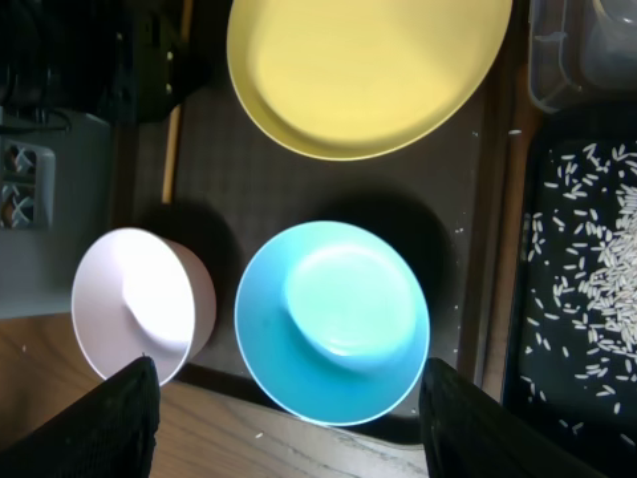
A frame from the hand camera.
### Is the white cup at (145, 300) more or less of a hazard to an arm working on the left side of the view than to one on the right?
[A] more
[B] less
[A]

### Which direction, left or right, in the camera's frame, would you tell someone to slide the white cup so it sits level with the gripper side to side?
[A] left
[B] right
[B]

